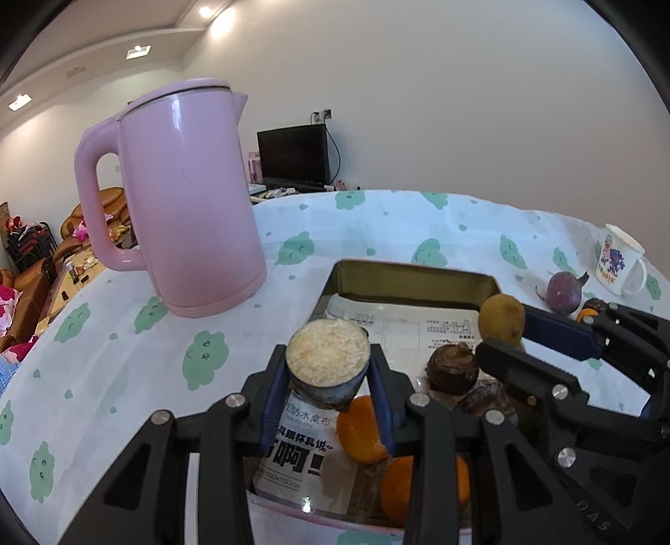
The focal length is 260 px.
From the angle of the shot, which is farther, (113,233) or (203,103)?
(113,233)

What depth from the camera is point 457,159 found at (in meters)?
1.109

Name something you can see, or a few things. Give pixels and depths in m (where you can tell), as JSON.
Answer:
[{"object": "bench", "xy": [89, 269]}, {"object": "white-topped cut cylinder chunk", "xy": [328, 356], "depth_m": 0.102}]

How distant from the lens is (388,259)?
31.7 centimetres

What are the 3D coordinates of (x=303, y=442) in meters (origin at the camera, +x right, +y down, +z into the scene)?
(-0.015, 0.092, 0.132)

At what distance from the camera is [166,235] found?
19.7 centimetres

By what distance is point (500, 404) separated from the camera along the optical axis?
0.341ft

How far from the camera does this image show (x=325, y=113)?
1483 mm

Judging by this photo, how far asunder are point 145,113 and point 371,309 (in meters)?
0.273

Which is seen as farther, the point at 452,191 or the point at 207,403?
the point at 452,191

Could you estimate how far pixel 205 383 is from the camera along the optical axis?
17.1 centimetres

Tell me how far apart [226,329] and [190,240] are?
0.088 meters

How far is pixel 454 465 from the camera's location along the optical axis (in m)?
0.047

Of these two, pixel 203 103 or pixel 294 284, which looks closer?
pixel 203 103

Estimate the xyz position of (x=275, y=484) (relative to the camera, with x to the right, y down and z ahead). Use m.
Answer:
(-0.029, 0.107, 0.107)

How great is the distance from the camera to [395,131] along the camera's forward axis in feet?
4.134

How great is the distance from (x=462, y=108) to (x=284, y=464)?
147.6cm

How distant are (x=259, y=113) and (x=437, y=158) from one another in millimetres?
1676
